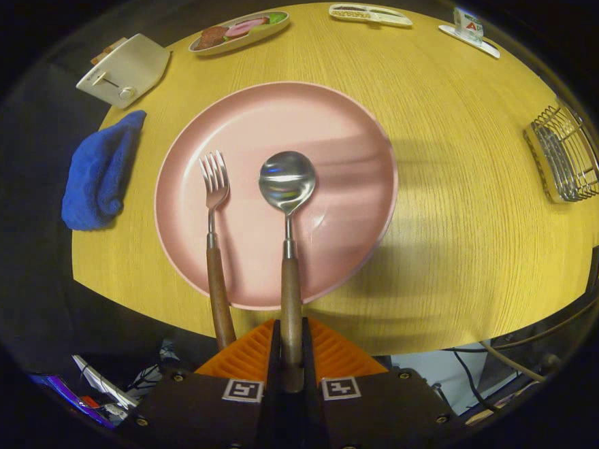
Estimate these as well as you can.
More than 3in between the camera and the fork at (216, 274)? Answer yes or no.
Yes
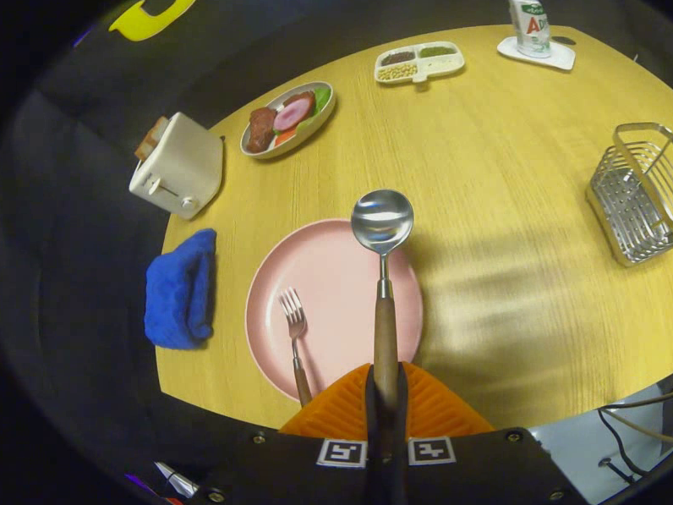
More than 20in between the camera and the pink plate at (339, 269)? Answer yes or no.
No
